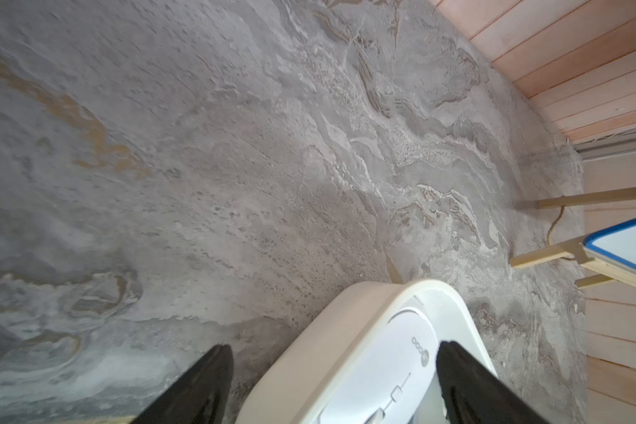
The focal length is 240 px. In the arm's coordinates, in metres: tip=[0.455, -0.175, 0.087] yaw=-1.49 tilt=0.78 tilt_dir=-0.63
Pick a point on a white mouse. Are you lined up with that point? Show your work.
White mouse: pixel (402, 359)
Spot straight below the gripper: (275, 309)
Offset right in the picture ≈ 0.073 m
Offset up in the picture ≈ -0.032 m
Picture right, in the arm's axes = (cos(yaw), sin(yaw)) = (cos(-1.49), sin(-1.49)) = (0.081, -0.997)
Picture up, in the arm's axes = (-sin(yaw), cos(yaw)) = (0.997, 0.081)
Move = offset right · picture right + offset up · picture up = 0.073 · (0.081, -0.997) + (-0.032) · (0.997, 0.081) = (-0.026, -0.075) m
Target = tip + move = (0.455, -0.175) + (-0.026, -0.075) = (0.429, -0.250) m
Distance to move = √((-0.026)² + (-0.075)²) = 0.079 m
Lined up (within 0.02 m)? 0.079 ≥ 0.02, so no
